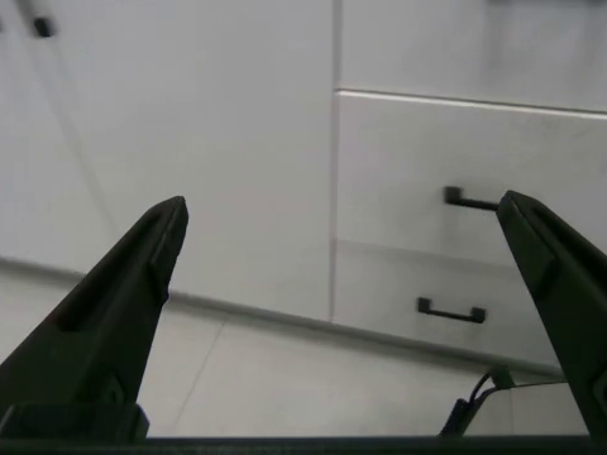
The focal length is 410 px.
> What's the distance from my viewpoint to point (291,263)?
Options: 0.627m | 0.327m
0.627m
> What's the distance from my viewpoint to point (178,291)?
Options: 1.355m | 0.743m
0.743m
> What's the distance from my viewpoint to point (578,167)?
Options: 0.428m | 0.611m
0.428m
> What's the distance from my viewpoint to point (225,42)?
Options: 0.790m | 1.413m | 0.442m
0.442m
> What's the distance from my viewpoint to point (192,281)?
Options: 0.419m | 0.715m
0.715m
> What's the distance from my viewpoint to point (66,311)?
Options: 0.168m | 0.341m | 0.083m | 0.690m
0.083m
